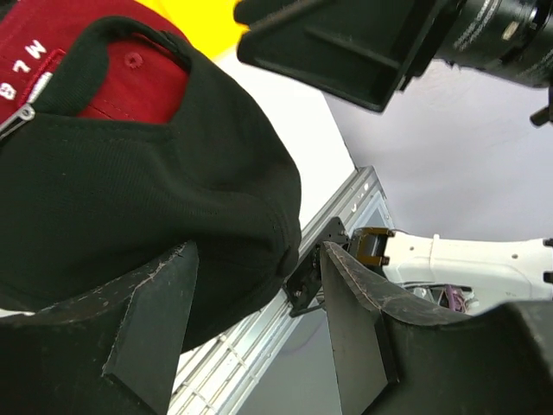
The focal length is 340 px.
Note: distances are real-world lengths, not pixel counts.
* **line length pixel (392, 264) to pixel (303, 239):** 18cm
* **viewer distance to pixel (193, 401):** 43cm
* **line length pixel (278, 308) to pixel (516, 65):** 45cm
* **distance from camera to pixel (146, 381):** 9cm
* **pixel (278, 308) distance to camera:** 55cm
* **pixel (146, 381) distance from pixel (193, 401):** 40cm
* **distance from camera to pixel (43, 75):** 13cm
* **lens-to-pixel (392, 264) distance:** 47cm
